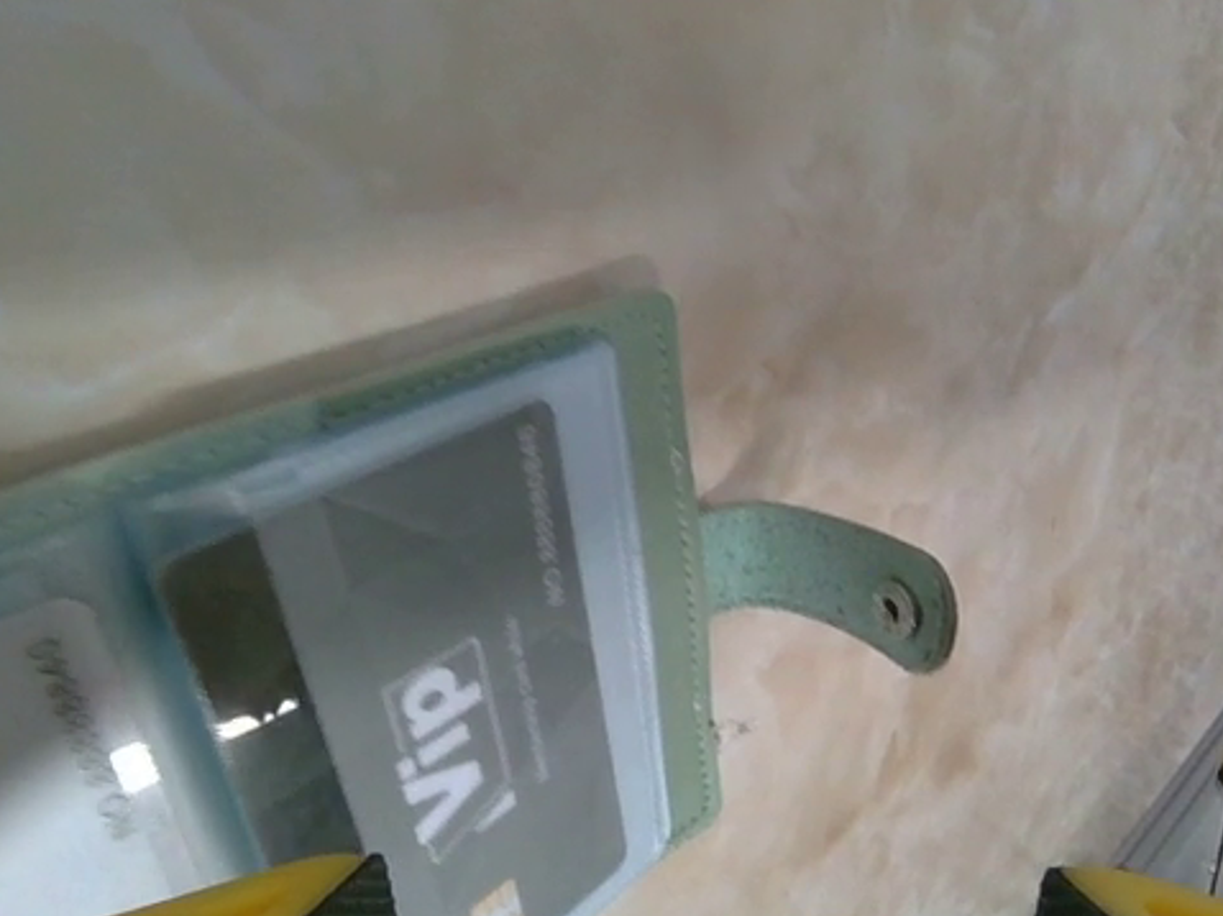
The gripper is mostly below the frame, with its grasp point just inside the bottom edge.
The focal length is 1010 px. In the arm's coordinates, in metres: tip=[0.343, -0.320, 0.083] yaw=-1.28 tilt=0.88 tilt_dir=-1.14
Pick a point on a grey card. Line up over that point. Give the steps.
Grey card: at (426, 574)
Where the gripper would land: (372, 712)
Error right in the picture ≈ 0.010 m
Error up in the picture ≈ 0.016 m
Picture right, in the arm's axes = (cos(yaw), sin(yaw)) = (cos(-1.28), sin(-1.28)) = (0.287, -0.958)
Picture up, in the arm's axes = (-sin(yaw), cos(yaw)) = (0.958, 0.287)
Move = error right · picture right + error up · picture up = 0.010 · (0.287, -0.958) + 0.016 · (0.958, 0.287) = (0.018, -0.005) m
New position = tip + move = (0.343, -0.320) + (0.018, -0.005) = (0.361, -0.325) m
Distance to move = √(0.018² + (-0.005)²) = 0.019 m
Lined up before the move (within 0.02 m)? 0.019 < 0.02, so yes
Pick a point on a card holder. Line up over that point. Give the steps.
Card holder: at (392, 612)
Where the gripper would land: (372, 712)
Error right in the picture ≈ 0.005 m
Error up in the picture ≈ 0.012 m
Picture right, in the arm's axes = (cos(yaw), sin(yaw)) = (cos(-1.28), sin(-1.28)) = (0.287, -0.958)
Picture up, in the arm's axes = (-sin(yaw), cos(yaw)) = (0.958, 0.287)
Move = error right · picture right + error up · picture up = 0.005 · (0.287, -0.958) + 0.012 · (0.958, 0.287) = (0.013, -0.001) m
New position = tip + move = (0.343, -0.320) + (0.013, -0.001) = (0.356, -0.321) m
Distance to move = √(0.013² + (-0.001)²) = 0.013 m
Lined up before the move (within 0.02 m)? 0.013 < 0.02, so yes
